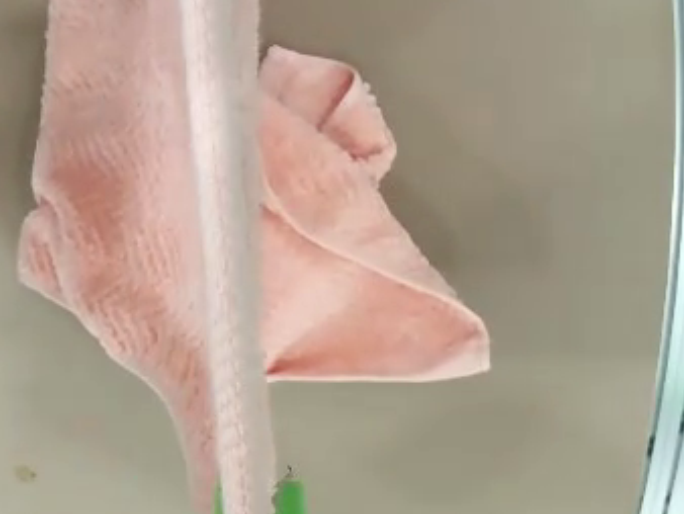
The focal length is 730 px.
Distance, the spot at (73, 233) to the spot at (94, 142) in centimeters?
About 6.0 cm
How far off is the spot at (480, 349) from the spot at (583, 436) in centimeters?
About 13.5 cm
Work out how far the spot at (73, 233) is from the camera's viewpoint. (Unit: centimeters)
About 44.4 cm
